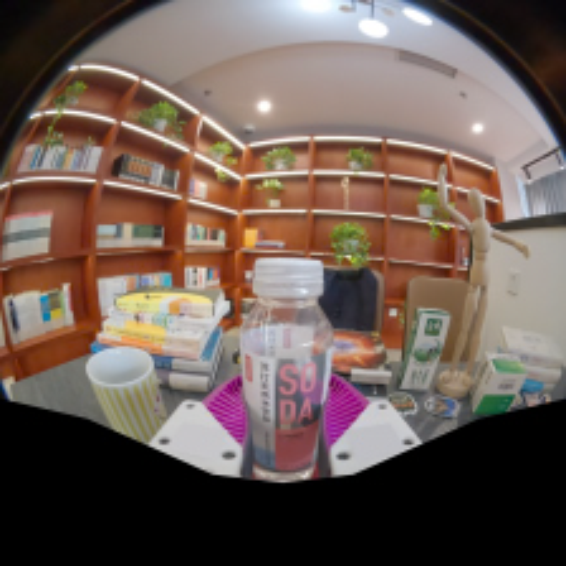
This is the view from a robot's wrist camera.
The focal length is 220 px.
- depth to the cardboard box at pixel 440,322: 258 mm.
- Euclidean point 160,190–point 332,312: 1415 mm.
- potted plant position in the image: 349,248
- pale green ribbed cup position in the image: 125,392
